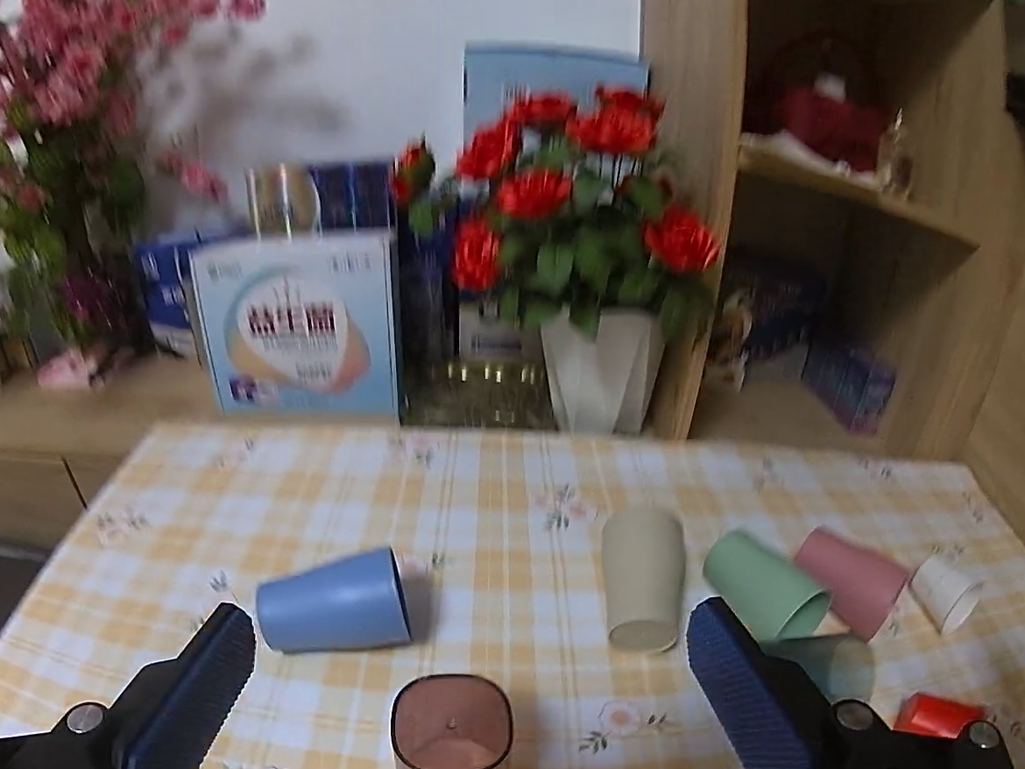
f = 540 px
Would a robot that believes the brown cup at (454, 727) is further left than the green cup at (766, 588) in this view be mistaken? no
To avoid crossing, the arm entering from the image's right edge should take which object, the beige cup at (644, 541) or the brown cup at (454, 727)? the beige cup
Is the blue cup at (347, 604) the wrong answer to 'which is more to the left in this image, the blue cup at (347, 604) or the green cup at (766, 588)?' no
If you index the photo as a matrix with rows counted from the top, does the blue cup at (347, 604) sit in an earlier row than the brown cup at (454, 727)? yes
If this photo were converted to a disparity image with closer points shown lighter, which would be darker, the brown cup at (454, 727) or the beige cup at (644, 541)? the beige cup
